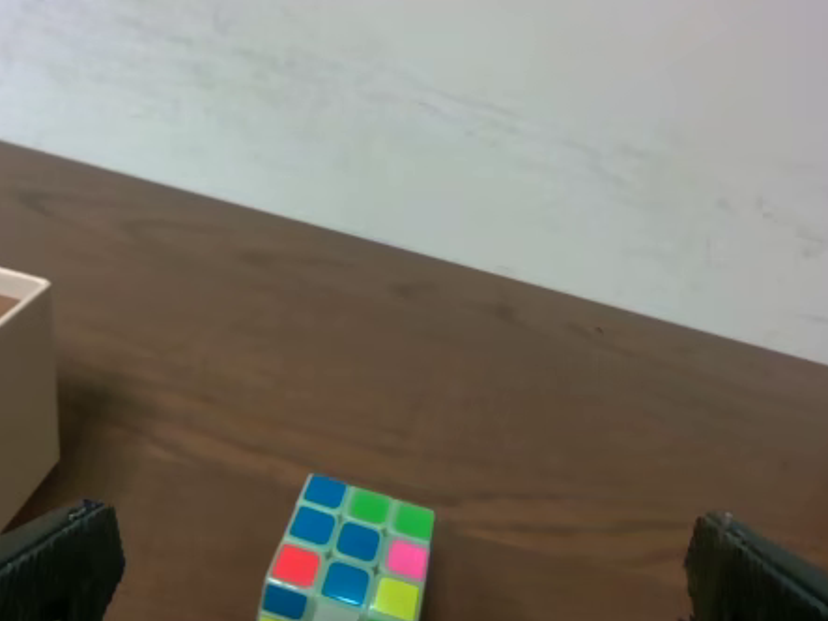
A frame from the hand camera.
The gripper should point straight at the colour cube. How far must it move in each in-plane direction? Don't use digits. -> Two centimetres to the left, then ten centimetres down.
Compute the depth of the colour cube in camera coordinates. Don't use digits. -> Twenty-one centimetres.
